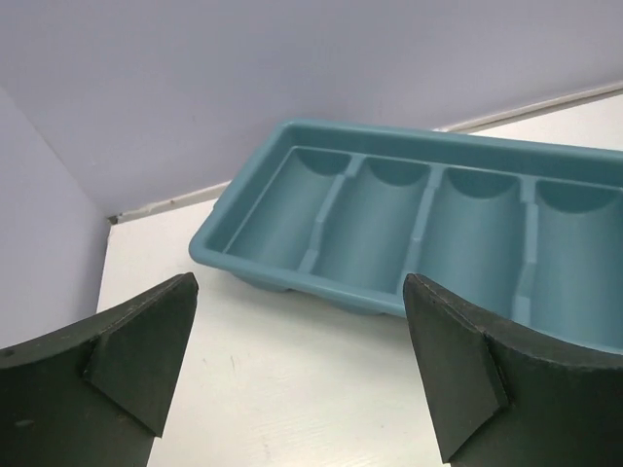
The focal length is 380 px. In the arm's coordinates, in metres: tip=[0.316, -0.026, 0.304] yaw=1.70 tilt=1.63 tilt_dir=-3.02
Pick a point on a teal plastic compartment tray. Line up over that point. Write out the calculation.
Teal plastic compartment tray: pixel (338, 208)
Spot straight below the gripper: (350, 461)
Offset right in the picture ~ 0.007 m, after correcting for the viewing angle (in raw pixels, the point is left of the landing spot)
Offset up in the picture ~ 0.284 m
Picture right, in the arm's axes = (cos(yaw), sin(yaw)) = (cos(1.70), sin(1.70)) = (-0.129, 0.992)
Picture up, in the arm's axes = (-sin(yaw), cos(yaw)) = (-0.992, -0.129)
Move = offset right * picture right + offset up * picture up = 0.007 * (-0.129, 0.992) + 0.284 * (-0.992, -0.129) = (-0.283, -0.030) m
New position = tip + move = (0.316, -0.026) + (-0.283, -0.030) = (0.033, -0.056) m
Length of the move = sqrt((-0.283)**2 + (-0.030)**2) = 0.285 m
Lined up already (within 0.02 m)? 0.285 >= 0.02, so no
